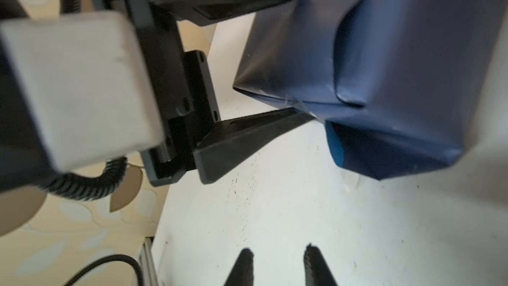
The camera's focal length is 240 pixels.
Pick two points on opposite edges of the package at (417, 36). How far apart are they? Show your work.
Physical span ≈ 9.0 cm
Opposite edges: (297, 1), (490, 58)
Span in pixels = √((490 − 297)² + (58 − 1)²) = 201 px
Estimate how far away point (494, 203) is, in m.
0.10
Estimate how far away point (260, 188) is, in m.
0.24
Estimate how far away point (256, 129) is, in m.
0.14
